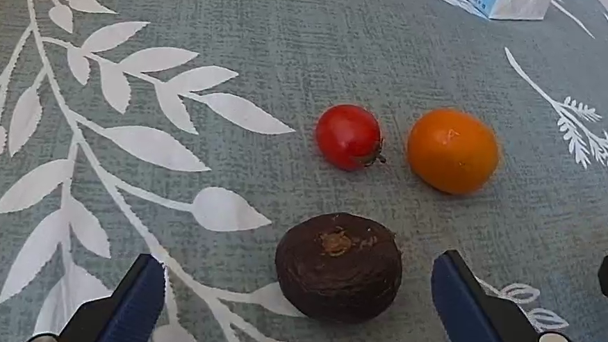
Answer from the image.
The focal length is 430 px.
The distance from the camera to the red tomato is 0.17 m.
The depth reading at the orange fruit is 0.17 m.
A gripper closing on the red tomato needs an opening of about 0.03 m.
